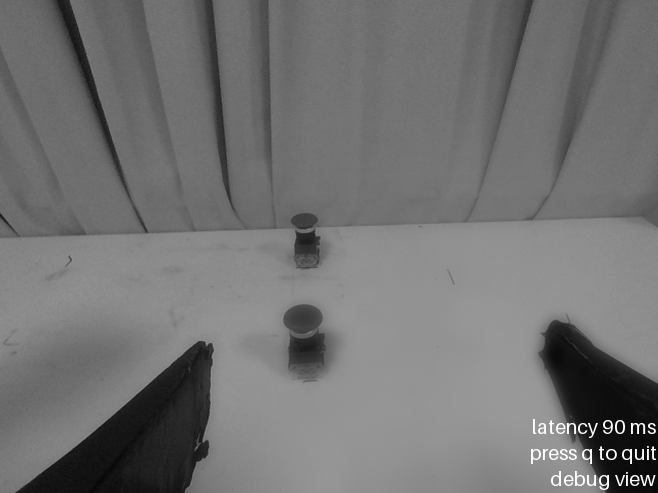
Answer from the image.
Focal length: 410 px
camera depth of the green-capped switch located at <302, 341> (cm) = 38.7
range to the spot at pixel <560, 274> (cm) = 57.2
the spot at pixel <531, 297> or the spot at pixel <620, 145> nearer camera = spot at pixel <531, 297>
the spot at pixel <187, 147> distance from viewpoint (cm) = 59.9
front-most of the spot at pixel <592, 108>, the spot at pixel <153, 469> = spot at pixel <153, 469>
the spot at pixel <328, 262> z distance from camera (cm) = 61.3
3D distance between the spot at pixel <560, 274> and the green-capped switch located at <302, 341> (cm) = 40.0
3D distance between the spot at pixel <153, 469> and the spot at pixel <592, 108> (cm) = 68.7
